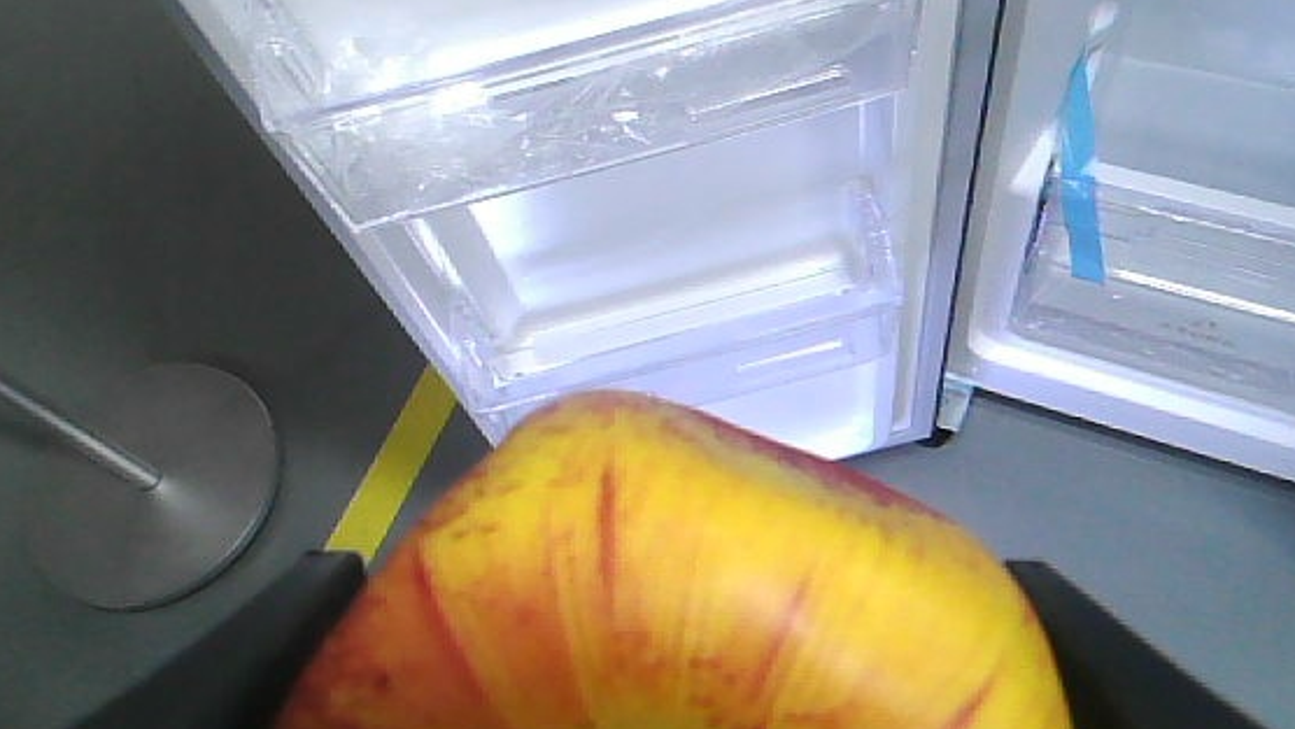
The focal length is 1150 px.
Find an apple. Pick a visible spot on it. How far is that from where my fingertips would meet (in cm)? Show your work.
Where the fingertips would meet: at (683, 638), depth ≈ 12.0 cm
Apple: at (674, 646), depth ≈ 8.5 cm
Ahead = object depth − fingertip depth = 8.5 − 12.0 = -3.5 cm
Right of the fingertips ≈ -0.1 cm
Down from the fingertips ≈ -0.8 cm
Total distance = √(ahead² + right² + down²) = √((-3.5)² + (-0.1)² + (-0.8)²) = 3.6 cm
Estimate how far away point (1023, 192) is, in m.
0.854
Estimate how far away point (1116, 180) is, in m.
0.830
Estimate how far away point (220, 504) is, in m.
1.182
